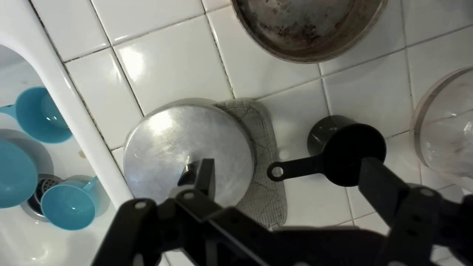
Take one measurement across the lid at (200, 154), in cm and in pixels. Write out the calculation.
Real span ≈ 14.7 cm
Edges: (124, 151), (253, 157)
Span in pixels = sqrt((253 - 124)^2 + (157 - 151)^2) = 129 px
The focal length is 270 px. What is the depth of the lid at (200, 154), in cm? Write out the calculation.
Depth = focal length * real span / span in pixels = 270 * 14.7 / 129 = 30.8 cm
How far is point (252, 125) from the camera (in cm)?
33.1
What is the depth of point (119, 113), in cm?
32.2
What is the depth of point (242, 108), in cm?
32.4
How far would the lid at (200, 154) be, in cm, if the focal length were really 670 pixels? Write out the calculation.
Depth = focal length * real span / span in pixels = 670 * 14.7 / 129 = 76.3 cm
